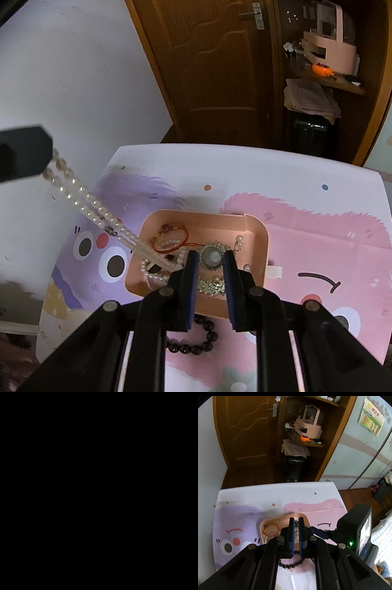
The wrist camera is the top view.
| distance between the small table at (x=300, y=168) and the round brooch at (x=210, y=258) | 27.5 centimeters. |
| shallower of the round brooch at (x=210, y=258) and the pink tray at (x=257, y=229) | The round brooch. |
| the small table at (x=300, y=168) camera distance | 30.1 centimeters. |
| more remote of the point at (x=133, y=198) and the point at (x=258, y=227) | The point at (x=133, y=198). |
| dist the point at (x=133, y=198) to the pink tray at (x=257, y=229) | 24.6 centimeters. |
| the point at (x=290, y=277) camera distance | 20.6 centimeters. |
